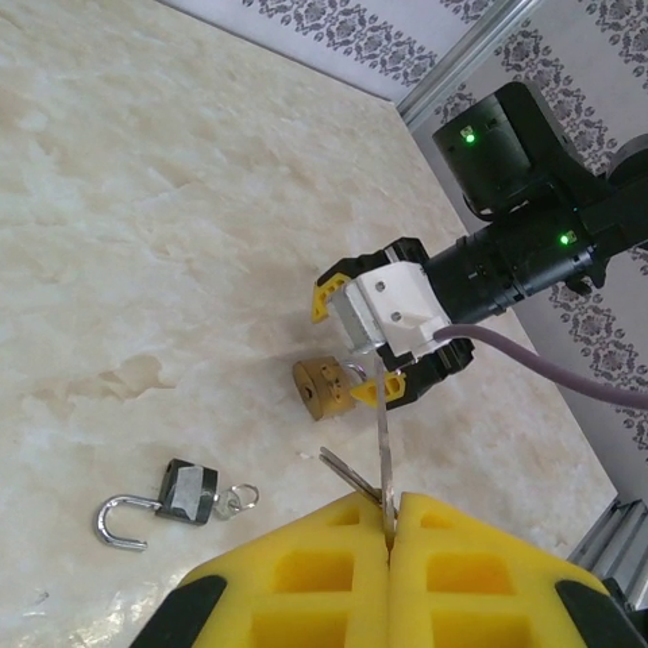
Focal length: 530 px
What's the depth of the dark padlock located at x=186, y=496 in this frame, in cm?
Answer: 29.8 centimeters
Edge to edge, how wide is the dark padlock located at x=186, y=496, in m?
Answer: 0.030 meters
